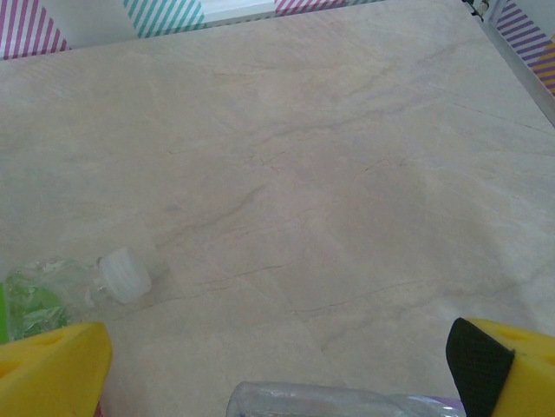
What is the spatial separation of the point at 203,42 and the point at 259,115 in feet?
0.479

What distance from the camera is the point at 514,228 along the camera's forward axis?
0.757 feet

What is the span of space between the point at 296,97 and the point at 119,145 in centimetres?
17.2

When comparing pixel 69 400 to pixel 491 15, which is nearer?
pixel 69 400

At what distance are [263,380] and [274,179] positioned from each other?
14.6 cm

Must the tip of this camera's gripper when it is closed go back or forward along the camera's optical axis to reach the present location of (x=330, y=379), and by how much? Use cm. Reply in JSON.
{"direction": "forward", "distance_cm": 10.3}

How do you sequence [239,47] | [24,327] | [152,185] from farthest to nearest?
[239,47]
[152,185]
[24,327]

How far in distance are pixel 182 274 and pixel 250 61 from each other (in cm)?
24.1

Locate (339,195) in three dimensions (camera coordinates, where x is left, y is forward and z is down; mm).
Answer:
(-50, 261, -11)

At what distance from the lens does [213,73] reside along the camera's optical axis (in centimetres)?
35.7

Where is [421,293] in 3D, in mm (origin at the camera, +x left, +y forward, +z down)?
(-94, 215, 53)

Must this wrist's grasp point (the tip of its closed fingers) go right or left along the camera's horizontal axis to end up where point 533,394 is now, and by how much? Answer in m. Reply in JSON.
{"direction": "right", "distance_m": 0.048}

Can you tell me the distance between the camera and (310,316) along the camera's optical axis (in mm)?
215

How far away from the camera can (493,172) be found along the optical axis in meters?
0.256

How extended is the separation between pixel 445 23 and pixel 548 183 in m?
0.213

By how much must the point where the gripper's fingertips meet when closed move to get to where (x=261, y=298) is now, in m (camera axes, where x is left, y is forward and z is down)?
(0.009, 0.132, 0.023)

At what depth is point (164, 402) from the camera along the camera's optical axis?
198 millimetres

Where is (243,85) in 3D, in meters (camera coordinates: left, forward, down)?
(0.030, 0.342, -0.124)

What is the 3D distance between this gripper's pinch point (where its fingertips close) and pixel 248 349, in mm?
128

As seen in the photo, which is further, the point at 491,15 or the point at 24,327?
the point at 491,15

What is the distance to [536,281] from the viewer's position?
211mm

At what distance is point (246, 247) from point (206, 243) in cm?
3.0

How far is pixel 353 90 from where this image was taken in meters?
0.320

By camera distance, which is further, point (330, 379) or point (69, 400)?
point (330, 379)

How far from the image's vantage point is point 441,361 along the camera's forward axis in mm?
193

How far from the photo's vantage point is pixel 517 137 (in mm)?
270

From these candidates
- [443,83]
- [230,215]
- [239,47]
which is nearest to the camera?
[230,215]
